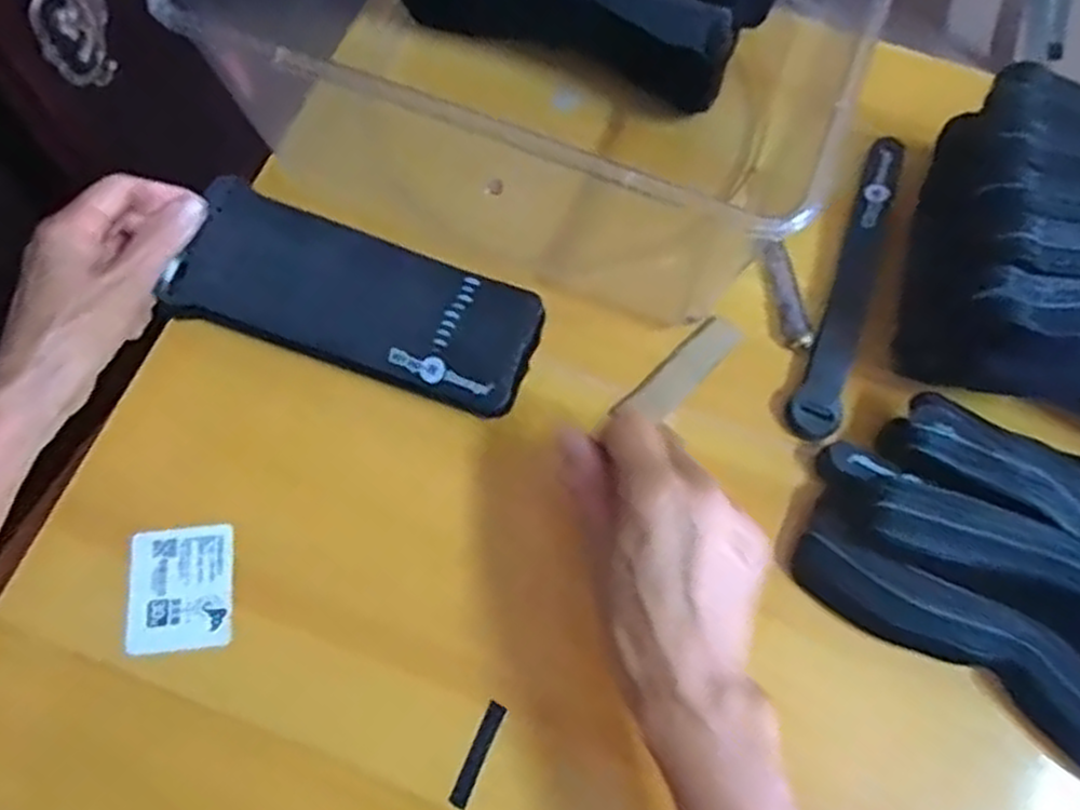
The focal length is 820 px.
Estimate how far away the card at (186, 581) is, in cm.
40.8
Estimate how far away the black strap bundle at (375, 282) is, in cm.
44.8
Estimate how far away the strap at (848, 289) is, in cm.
47.0
